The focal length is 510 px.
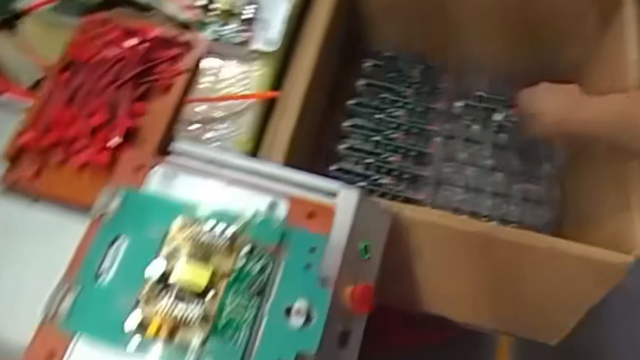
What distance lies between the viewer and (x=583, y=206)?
0.787 meters

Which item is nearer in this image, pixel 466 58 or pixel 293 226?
pixel 293 226

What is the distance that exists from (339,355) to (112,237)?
0.229 metres

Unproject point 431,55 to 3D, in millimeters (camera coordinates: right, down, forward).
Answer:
(211, -235, 993)

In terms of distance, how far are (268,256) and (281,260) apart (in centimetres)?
1.1

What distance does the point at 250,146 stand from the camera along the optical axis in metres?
0.714

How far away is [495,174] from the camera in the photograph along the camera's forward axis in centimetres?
83.7

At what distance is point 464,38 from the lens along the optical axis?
0.982m

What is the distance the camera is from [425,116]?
0.860 metres

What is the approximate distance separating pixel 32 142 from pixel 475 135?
653 mm

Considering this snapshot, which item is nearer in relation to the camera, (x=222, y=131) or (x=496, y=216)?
(x=222, y=131)

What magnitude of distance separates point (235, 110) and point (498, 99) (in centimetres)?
42.4

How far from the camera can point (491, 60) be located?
3.442 ft

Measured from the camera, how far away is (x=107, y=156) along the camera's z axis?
0.498 meters

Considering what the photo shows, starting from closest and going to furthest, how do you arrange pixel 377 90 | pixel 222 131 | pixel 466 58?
pixel 222 131
pixel 377 90
pixel 466 58

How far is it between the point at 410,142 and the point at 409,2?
22.3cm

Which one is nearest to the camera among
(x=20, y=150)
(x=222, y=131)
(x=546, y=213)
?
(x=20, y=150)

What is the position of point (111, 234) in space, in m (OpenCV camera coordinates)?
(-0.174, 0.046, 0.419)

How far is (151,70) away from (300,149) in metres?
0.557

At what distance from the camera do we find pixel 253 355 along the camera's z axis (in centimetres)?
38.3

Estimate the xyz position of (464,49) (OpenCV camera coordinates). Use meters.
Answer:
(0.276, -0.249, 1.008)

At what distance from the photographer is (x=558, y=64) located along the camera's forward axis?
43.10 inches

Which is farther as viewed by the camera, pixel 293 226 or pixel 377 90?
pixel 377 90
